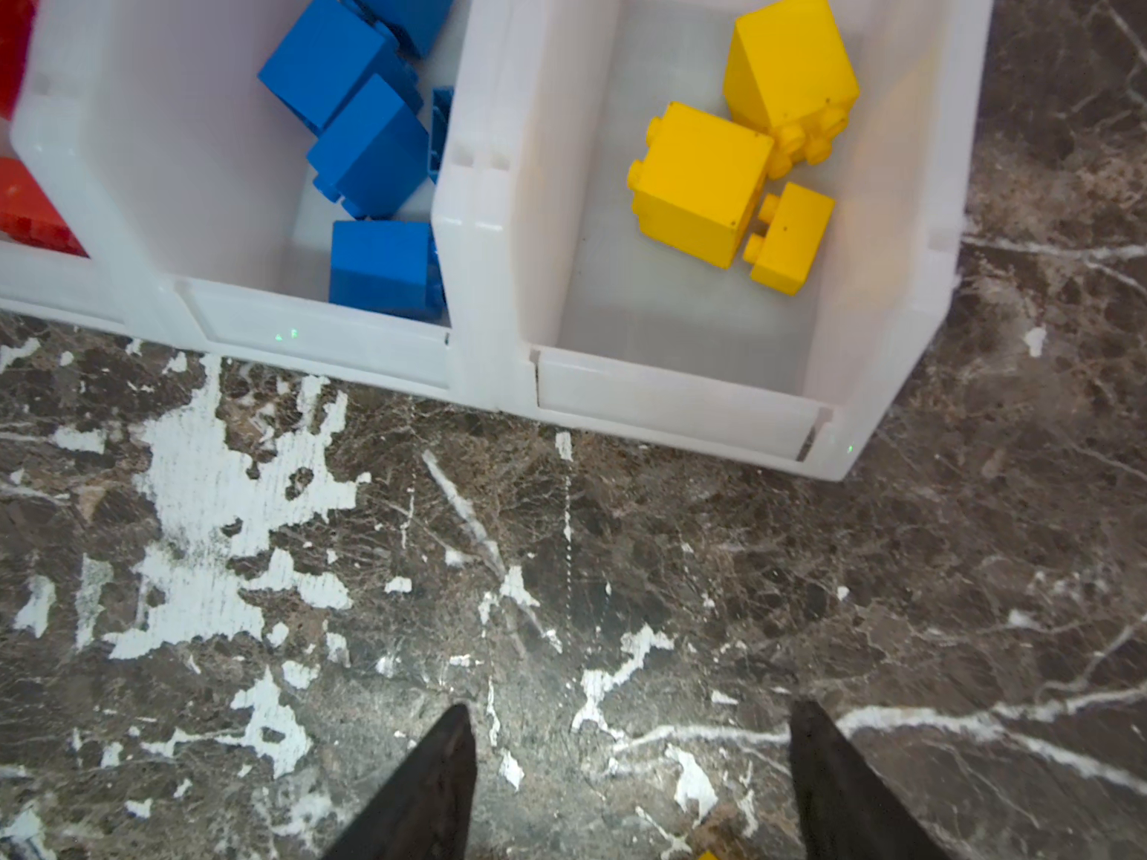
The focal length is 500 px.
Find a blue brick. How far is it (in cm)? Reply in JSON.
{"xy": [368, 156], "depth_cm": 17.9}
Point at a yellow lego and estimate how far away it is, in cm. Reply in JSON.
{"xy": [700, 177], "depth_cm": 16.9}
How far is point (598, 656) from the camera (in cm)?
19.8
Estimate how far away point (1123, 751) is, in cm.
18.6
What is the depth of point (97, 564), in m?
0.211
